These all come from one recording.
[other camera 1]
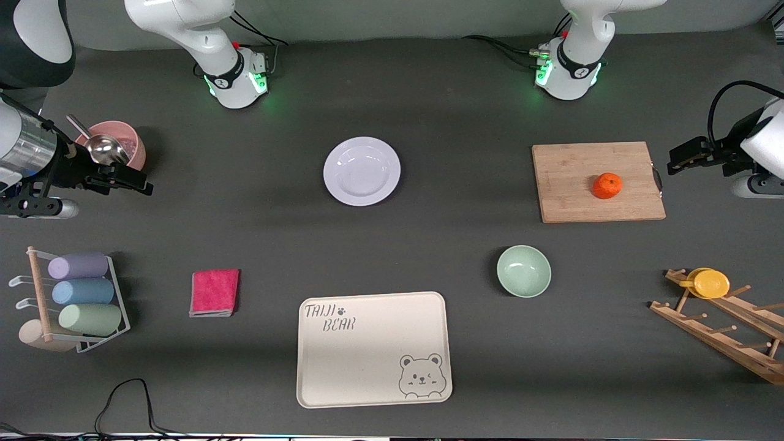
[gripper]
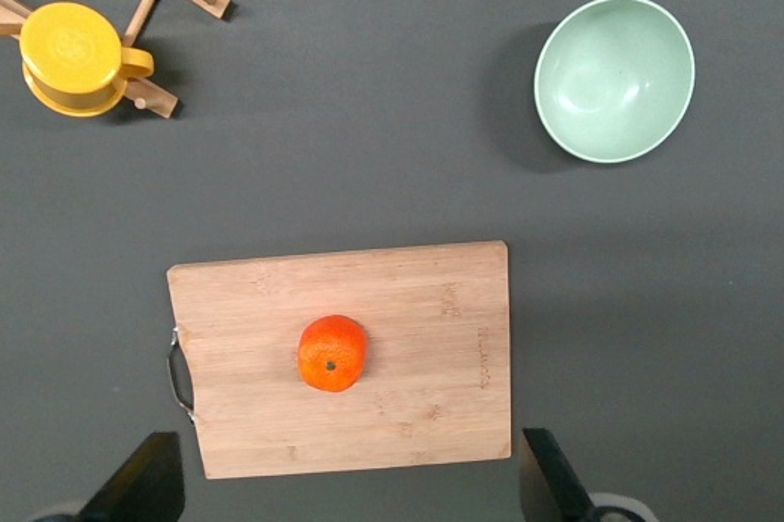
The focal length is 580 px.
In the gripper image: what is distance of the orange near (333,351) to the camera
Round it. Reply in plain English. Looks like 53 cm.
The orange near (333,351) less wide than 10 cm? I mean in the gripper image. Yes
